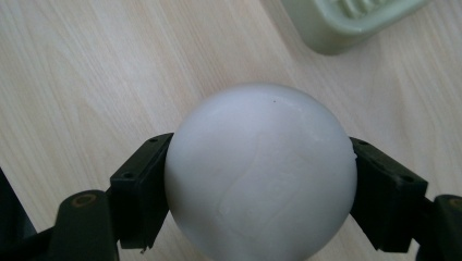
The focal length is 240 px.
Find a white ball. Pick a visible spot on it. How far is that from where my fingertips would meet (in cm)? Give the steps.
Where the fingertips would meet: at (249, 148), depth: about 11.2 cm
White ball: at (260, 164), depth: about 6.9 cm
Forward = object depth - fingertip depth = 6.9 - 11.2 = -4.3 cm
Right of the fingertips: about 0.0 cm
Down from the fingertips: about 0.2 cm
Straight-line distance = sqrt(forward^2 + right^2 + down^2) = sqrt((-4.3)^2 + 0.0^2 + 0.2^2) = 4.3 cm
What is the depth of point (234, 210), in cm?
7.1
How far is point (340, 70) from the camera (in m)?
0.148
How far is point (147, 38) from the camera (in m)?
0.150
